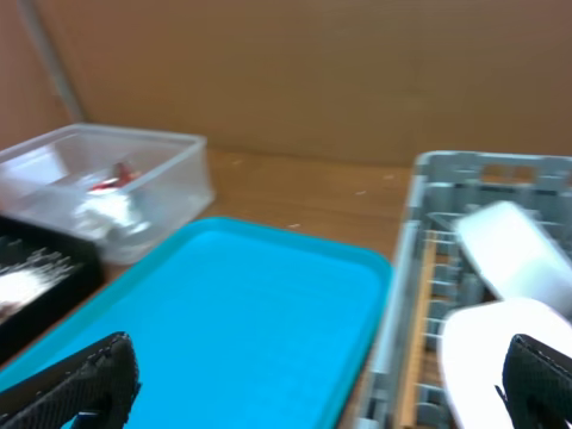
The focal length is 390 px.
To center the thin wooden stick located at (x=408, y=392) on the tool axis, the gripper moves 6.9 centimetres to the right and 18.2 centimetres down.
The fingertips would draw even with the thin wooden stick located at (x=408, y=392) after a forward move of 14.5 centimetres.
